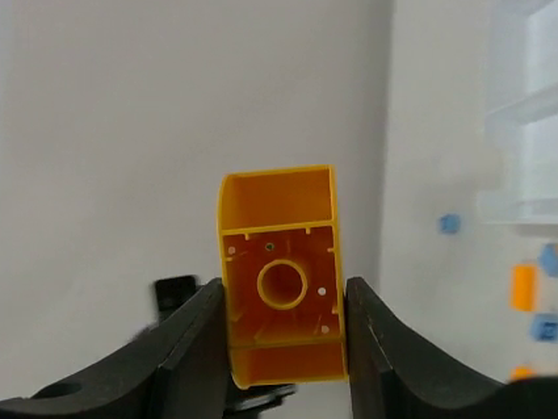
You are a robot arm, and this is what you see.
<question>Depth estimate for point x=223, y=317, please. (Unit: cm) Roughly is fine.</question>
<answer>Around 13 centimetres.</answer>
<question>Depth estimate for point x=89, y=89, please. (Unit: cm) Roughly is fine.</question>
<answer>Around 75 centimetres.</answer>
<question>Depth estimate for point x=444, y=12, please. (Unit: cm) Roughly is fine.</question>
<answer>Around 55 centimetres.</answer>
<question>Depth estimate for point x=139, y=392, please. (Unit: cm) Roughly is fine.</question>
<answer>Around 7 centimetres.</answer>
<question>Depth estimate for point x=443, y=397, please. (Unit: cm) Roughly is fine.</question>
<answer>Around 6 centimetres.</answer>
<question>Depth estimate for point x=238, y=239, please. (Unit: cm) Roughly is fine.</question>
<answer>Around 13 centimetres.</answer>
